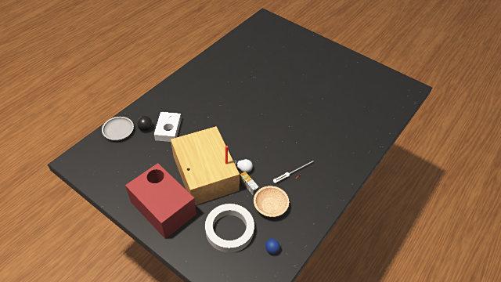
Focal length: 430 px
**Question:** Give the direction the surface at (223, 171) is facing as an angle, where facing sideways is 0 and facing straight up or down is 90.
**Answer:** 90°

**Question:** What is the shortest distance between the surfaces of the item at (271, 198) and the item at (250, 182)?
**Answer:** 6 millimetres

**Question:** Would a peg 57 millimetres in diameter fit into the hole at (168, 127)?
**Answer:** no

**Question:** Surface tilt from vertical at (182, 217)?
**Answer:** 0°

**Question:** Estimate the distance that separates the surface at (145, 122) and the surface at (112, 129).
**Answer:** 99 millimetres

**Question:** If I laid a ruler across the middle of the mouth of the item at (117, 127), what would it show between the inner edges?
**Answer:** 74 millimetres

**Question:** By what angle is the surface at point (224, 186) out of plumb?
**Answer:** 0°

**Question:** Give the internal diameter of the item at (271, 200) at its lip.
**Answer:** 73 millimetres

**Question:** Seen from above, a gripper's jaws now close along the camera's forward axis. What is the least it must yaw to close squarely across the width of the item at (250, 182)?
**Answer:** 53°

